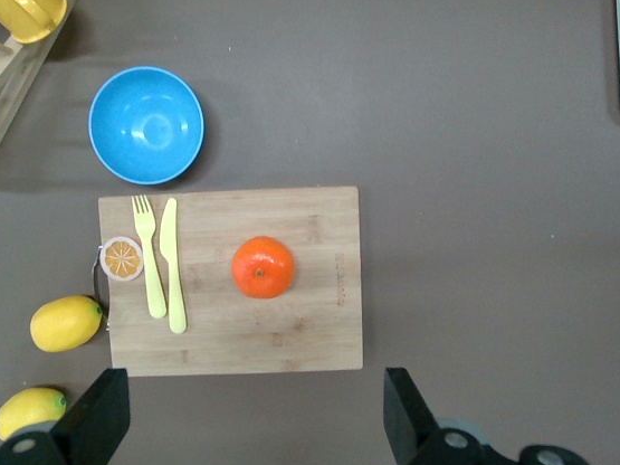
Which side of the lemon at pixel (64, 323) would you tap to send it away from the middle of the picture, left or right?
right
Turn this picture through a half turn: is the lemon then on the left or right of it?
right
